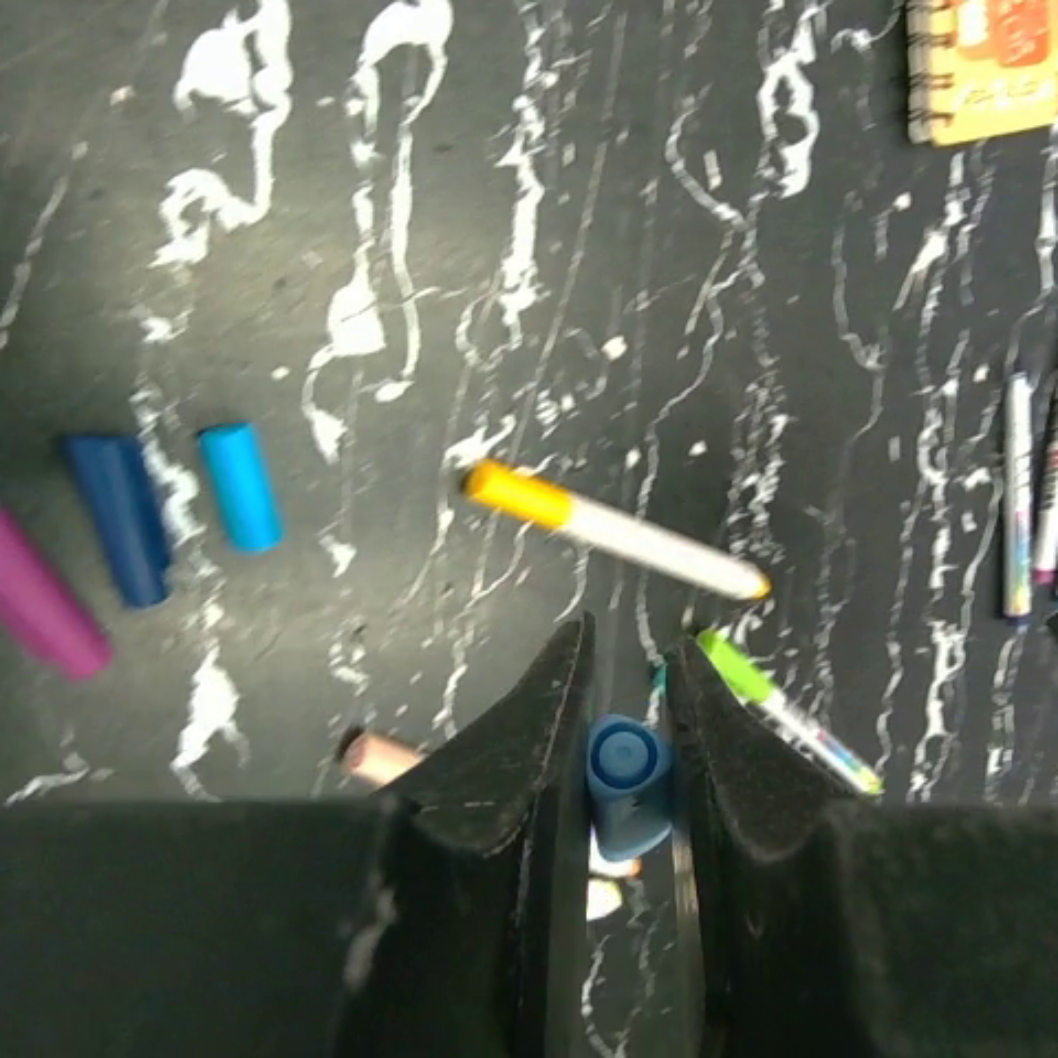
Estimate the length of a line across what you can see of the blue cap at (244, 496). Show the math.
Actual size ≈ 3.1 cm
Endpoints: (224, 426), (260, 549)
Apparent size = √((260 − 224)² + (549 − 426)²) = 128 px
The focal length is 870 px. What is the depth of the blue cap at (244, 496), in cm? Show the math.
Distance = focal length × actual size ÷ apparent size = 870 × 3.1 ÷ 128 = 21.1 cm
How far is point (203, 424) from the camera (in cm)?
20.8
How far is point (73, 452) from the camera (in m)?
0.188
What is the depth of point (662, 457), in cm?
28.9
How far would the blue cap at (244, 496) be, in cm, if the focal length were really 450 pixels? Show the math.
Distance = focal length × actual size ÷ apparent size = 450 × 3.1 ÷ 128 = 10.9 cm
